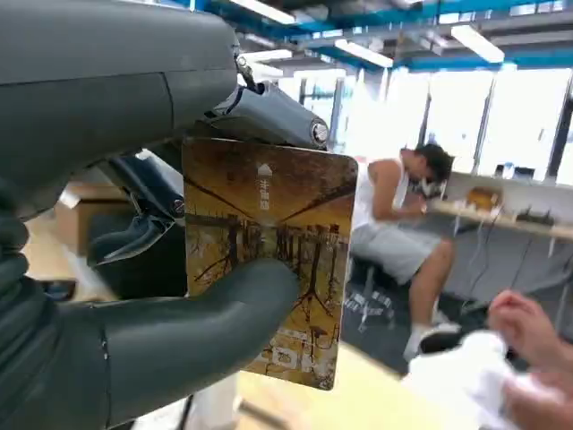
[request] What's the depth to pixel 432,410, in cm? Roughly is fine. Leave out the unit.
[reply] 44
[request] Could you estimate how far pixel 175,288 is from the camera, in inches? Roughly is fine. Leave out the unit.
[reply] 25
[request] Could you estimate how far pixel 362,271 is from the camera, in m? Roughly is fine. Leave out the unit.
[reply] 2.41
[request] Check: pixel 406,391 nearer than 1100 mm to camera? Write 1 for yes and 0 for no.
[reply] 1
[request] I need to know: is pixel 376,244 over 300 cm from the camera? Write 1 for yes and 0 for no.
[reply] 0
